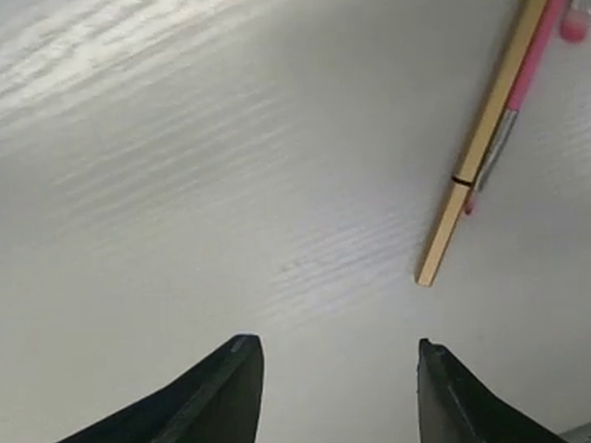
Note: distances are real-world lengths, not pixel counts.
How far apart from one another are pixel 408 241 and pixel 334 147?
43mm

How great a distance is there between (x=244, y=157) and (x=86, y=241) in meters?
0.065

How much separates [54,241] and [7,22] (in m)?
0.072

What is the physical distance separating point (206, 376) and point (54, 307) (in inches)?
6.00

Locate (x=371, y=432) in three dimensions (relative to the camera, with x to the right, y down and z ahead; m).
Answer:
(0.031, 0.087, 0.266)

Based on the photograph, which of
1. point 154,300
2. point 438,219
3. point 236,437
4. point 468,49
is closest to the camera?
point 236,437

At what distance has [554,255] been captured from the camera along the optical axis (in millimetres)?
231

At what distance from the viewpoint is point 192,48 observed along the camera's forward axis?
0.694 ft

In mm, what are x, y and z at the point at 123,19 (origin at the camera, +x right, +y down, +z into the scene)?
(-51, -60, 210)

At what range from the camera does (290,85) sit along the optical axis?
0.214 metres

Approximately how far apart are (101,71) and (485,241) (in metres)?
0.138

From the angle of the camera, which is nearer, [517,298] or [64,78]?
[64,78]

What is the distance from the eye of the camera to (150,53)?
213mm

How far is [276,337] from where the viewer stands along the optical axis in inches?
9.87

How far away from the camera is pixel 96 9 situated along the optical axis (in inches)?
8.24

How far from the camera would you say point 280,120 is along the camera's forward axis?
21.8cm

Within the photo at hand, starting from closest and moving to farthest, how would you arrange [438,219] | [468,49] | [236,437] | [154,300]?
1. [236,437]
2. [468,49]
3. [438,219]
4. [154,300]

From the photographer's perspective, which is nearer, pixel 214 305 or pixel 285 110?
pixel 285 110

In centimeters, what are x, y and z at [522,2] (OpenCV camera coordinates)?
(6.9, -6.6, 19.9)

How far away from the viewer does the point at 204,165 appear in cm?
22.6

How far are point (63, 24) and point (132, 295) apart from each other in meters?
0.093

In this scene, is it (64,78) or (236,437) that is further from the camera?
(64,78)

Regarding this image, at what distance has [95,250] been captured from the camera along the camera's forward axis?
0.789 feet
